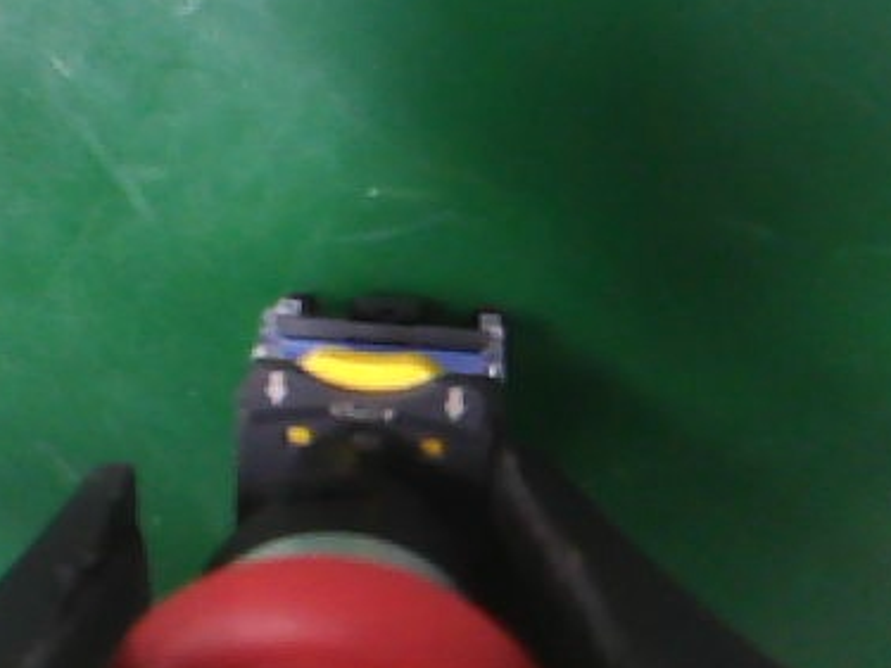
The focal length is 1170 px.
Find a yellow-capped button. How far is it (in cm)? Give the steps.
Location: (371, 372)
Opposite edges: (302, 366), (440, 375)
Size in the image = sqrt((440 - 302)^2 + (375 - 366)^2) = 138 px
Real size ≈ 1.3 cm
Depth = focal length * real size / size in the image = 1170 * 1.3 / 138 = 11.0 cm
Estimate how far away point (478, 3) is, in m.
0.141
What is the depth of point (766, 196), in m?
0.143
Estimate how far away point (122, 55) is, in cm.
14.9
